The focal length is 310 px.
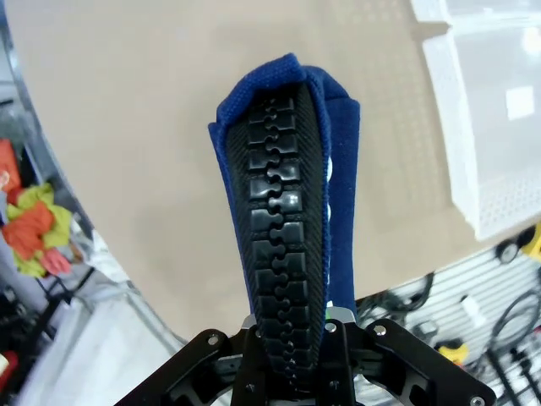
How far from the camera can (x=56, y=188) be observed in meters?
1.30

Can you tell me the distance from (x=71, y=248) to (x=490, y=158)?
157.0 centimetres

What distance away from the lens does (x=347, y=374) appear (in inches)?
3.14

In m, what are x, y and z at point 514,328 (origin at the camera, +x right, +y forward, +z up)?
(0.723, 0.658, -0.359)

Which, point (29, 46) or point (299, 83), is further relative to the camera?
point (29, 46)

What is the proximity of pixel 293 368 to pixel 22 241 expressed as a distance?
156.1 cm

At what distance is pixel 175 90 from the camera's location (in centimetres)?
28.4

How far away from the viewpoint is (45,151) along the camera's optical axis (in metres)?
1.19

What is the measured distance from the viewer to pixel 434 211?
0.34 meters

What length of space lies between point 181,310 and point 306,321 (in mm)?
375

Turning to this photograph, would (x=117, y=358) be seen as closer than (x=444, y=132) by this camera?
No

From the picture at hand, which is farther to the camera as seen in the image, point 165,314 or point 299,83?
point 165,314

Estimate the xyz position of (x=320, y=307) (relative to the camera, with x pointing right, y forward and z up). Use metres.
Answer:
(0.014, 0.086, -0.029)

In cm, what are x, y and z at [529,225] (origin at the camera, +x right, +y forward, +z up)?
(39.3, 35.0, -2.6)

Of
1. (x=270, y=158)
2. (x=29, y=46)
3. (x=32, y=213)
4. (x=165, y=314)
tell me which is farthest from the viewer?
(x=32, y=213)

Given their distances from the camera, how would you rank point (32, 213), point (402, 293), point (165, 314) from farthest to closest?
point (32, 213) → point (402, 293) → point (165, 314)

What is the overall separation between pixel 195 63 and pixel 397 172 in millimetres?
242

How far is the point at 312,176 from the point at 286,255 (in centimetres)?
2.2

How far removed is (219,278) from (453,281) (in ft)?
1.62

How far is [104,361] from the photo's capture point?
1148 millimetres

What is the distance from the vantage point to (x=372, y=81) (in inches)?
10.94

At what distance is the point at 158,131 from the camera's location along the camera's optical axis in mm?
302

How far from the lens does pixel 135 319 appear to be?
1.48 metres
